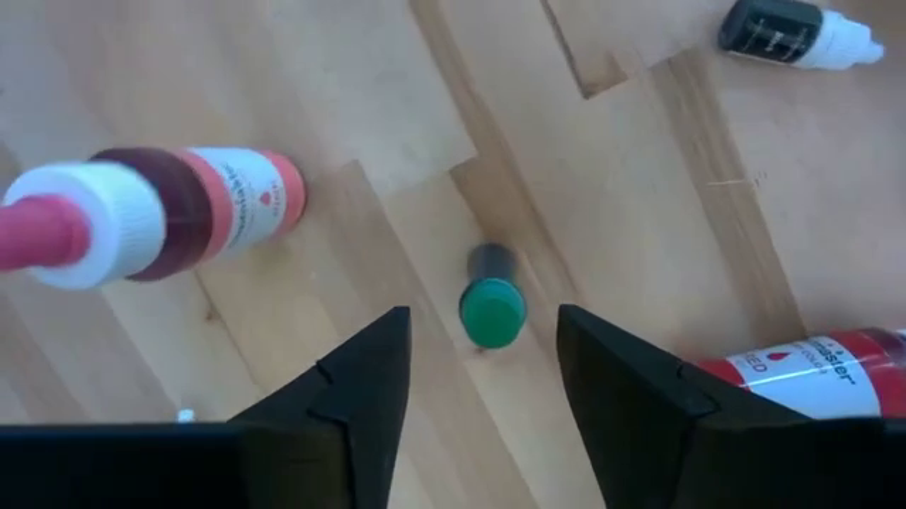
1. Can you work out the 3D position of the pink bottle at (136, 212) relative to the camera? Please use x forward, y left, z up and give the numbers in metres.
[0.101, 0.070, 0.009]
